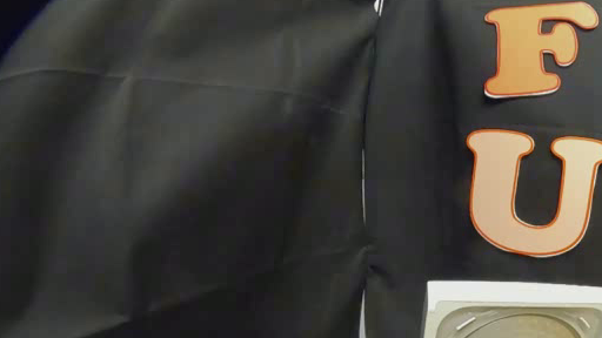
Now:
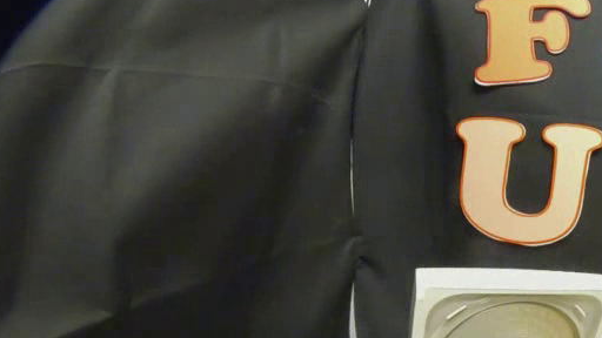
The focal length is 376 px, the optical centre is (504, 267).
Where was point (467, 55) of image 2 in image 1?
[477, 67]
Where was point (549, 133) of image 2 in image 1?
[557, 146]
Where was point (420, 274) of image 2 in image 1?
[431, 286]
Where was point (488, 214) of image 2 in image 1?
[497, 225]
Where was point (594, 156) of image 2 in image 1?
[601, 169]
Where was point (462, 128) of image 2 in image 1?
[472, 140]
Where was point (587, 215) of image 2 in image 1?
[594, 227]
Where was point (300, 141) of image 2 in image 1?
[313, 151]
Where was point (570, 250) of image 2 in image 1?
[577, 261]
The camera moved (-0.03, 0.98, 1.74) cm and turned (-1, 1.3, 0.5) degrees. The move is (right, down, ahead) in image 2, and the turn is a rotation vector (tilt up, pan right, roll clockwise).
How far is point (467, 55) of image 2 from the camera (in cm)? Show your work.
Same point in image 1: (477, 67)
Lens distortion: too large to triangulate
Depth by eye ≈ 68.8 cm
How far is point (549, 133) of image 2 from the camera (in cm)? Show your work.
Same point in image 1: (557, 146)
Lens distortion: too large to triangulate
Depth by eye ≈ 68.4 cm
